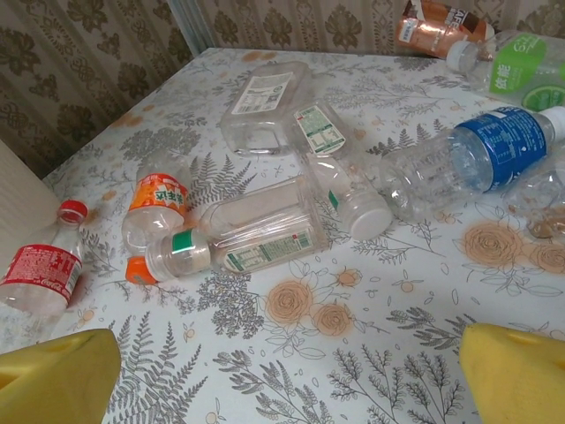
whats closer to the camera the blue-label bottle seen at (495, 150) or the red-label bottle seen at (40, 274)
blue-label bottle
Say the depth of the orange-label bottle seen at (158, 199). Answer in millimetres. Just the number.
357
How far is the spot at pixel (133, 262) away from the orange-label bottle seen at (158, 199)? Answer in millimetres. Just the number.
69
